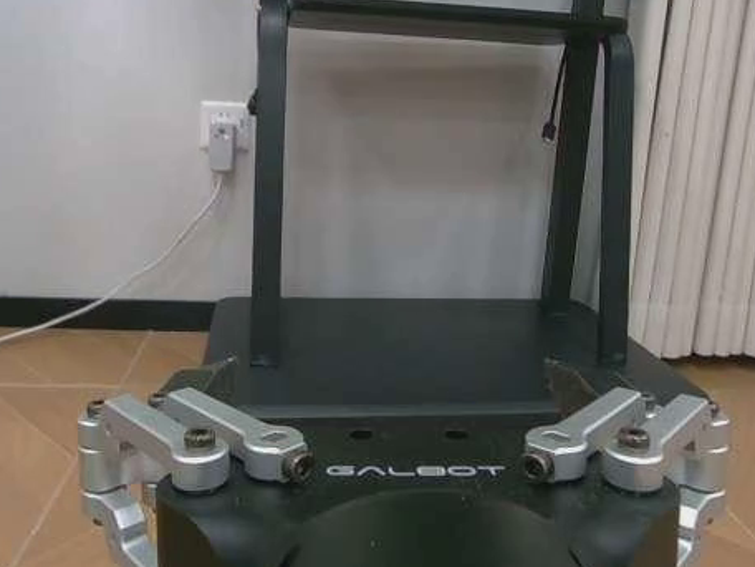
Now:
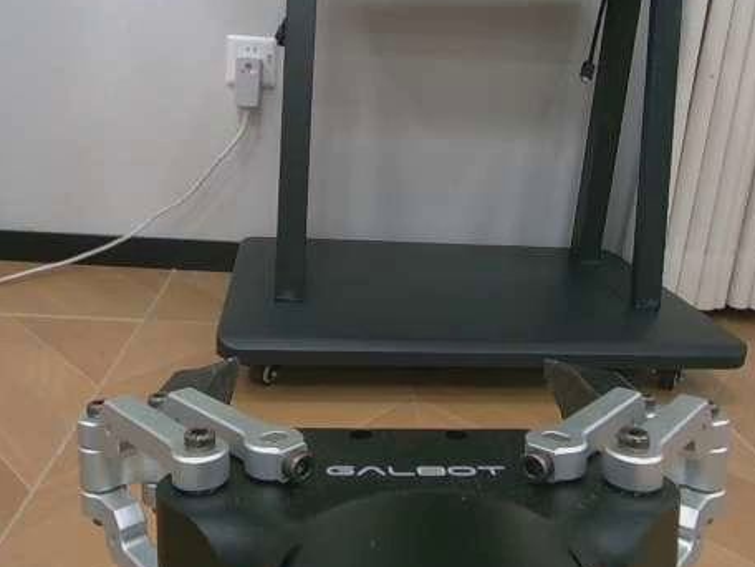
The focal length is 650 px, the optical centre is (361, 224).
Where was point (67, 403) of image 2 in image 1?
[42, 477]
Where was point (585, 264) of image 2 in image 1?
[554, 316]
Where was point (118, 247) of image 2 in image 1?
[94, 310]
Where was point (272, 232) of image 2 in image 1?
[247, 291]
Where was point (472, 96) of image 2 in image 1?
[440, 155]
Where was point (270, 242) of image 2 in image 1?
[246, 301]
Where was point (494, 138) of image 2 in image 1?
[462, 195]
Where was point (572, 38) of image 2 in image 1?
[533, 99]
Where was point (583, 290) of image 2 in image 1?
[552, 344]
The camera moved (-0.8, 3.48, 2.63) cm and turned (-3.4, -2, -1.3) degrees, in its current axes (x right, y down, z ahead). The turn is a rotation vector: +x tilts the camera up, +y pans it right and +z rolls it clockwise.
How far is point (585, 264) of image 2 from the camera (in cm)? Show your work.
Match in image 1: (554, 316)
Lens distortion: small
With the camera's turn undone = (554, 316) rotated by (3.4, 2, 1.3) degrees = (576, 282)
Shift in y = 282 - 264 = 18 px
Pixels from centre = 282 - 224 = 58 px
Depth = (focal length · move down - pixels from centre · move ahead) / shift = (650 · 3.48 - 58 · 2.63) / 18 = (2262 - 152.54) / 18 = 2109.46 / 18 = 117.2 cm
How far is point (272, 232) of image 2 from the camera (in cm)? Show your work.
Match in image 1: (247, 291)
Lens distortion: small
With the camera's turn undone = (247, 291) rotated by (3.4, 2, 1.3) degrees = (270, 250)
Shift in y = 250 - 232 = 18 px
Pixels from centre = 250 - 224 = 26 px
Depth = (focal length · move down - pixels from centre · move ahead) / shift = (650 · 3.48 - 26 · 2.63) / 18 = (2262 - 68.38) / 18 = 2193.62 / 18 = 121.9 cm
